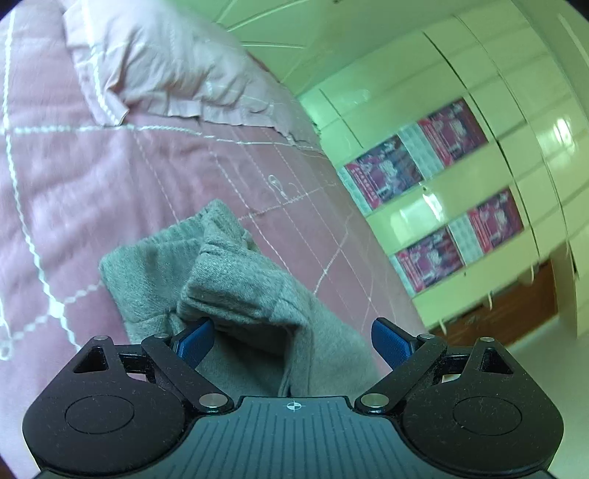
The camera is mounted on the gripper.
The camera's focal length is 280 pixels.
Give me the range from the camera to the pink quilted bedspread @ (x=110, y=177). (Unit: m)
0.167 metres.
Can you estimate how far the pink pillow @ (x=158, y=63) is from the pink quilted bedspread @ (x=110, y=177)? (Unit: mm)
174 millimetres.
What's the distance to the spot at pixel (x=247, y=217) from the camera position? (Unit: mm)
334 millimetres.
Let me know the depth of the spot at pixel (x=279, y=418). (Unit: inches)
2.2 inches.
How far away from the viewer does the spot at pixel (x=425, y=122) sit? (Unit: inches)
62.9 inches.
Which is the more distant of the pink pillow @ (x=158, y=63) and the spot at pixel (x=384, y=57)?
The spot at pixel (x=384, y=57).
